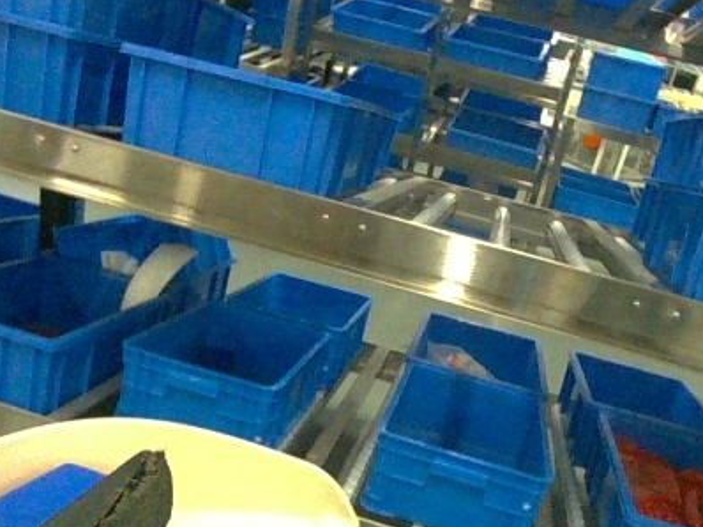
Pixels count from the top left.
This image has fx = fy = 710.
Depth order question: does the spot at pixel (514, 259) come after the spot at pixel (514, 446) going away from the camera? No
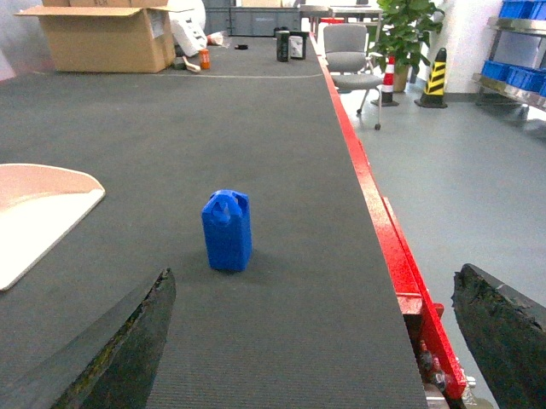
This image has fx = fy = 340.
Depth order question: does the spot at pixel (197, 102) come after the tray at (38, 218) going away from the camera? Yes
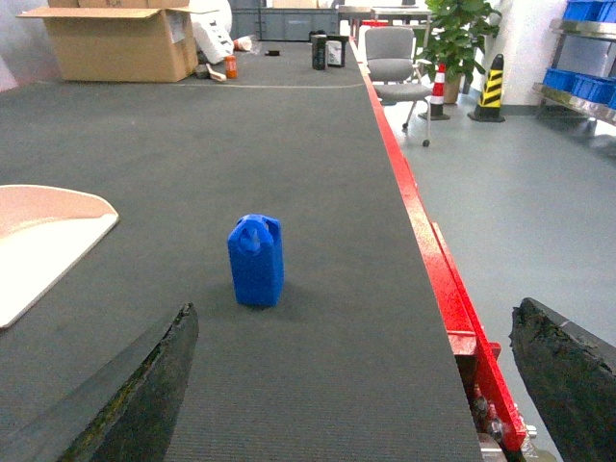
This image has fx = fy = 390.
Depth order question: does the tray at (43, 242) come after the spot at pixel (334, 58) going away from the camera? No
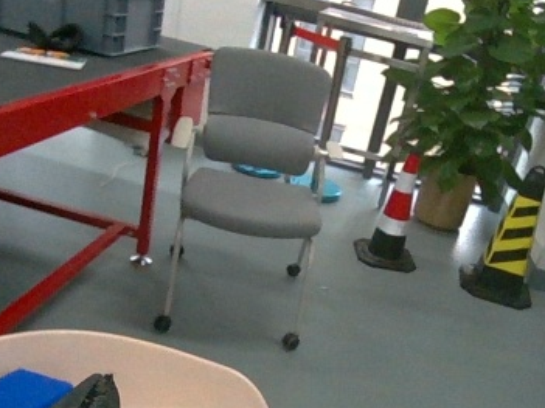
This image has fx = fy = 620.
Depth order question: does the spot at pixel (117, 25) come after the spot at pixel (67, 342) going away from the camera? Yes
